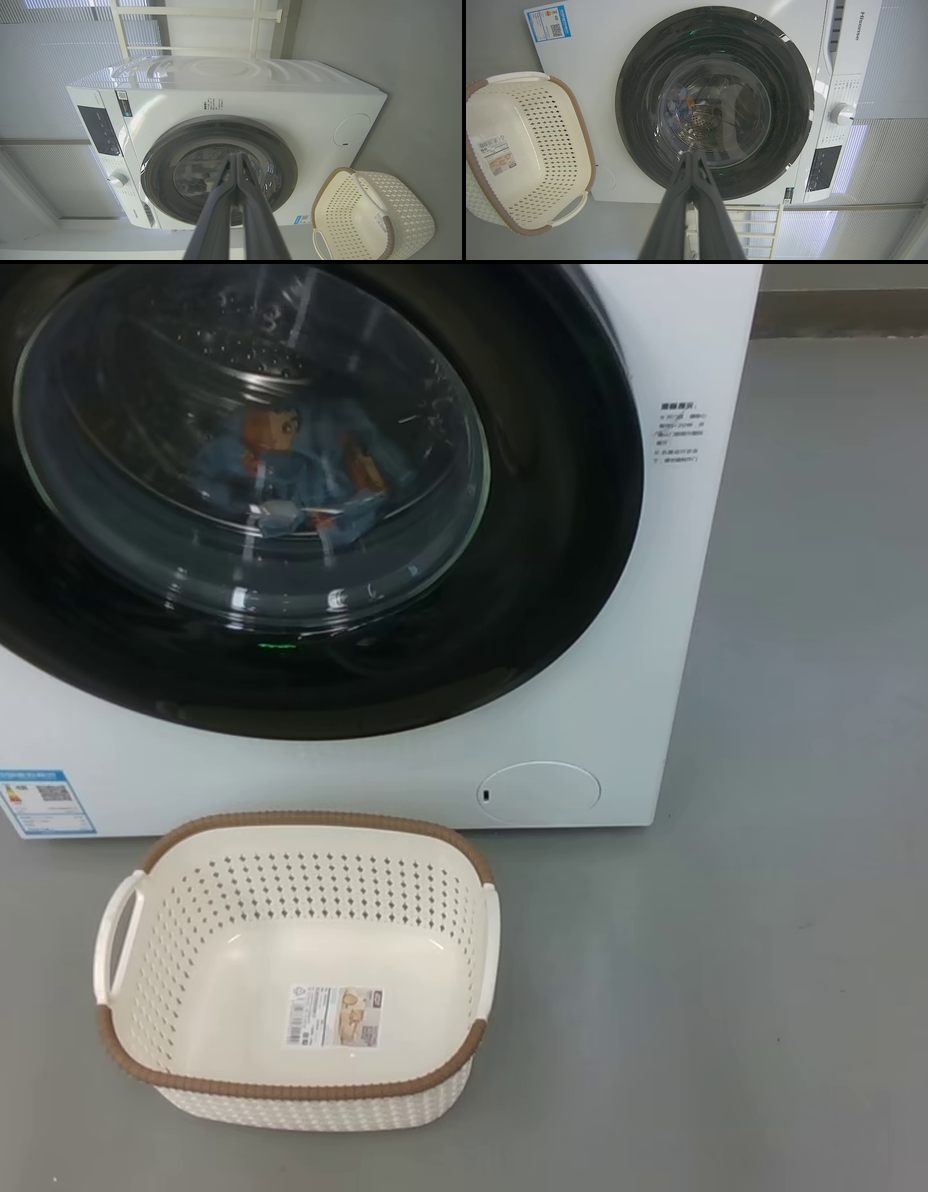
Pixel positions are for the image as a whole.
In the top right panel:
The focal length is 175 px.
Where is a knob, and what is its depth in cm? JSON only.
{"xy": [841, 113], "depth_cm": 39.3}
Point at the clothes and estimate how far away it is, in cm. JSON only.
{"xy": [679, 108], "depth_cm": 53.2}
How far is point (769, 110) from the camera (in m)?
0.415
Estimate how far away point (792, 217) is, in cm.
150.0
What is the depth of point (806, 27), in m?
0.322
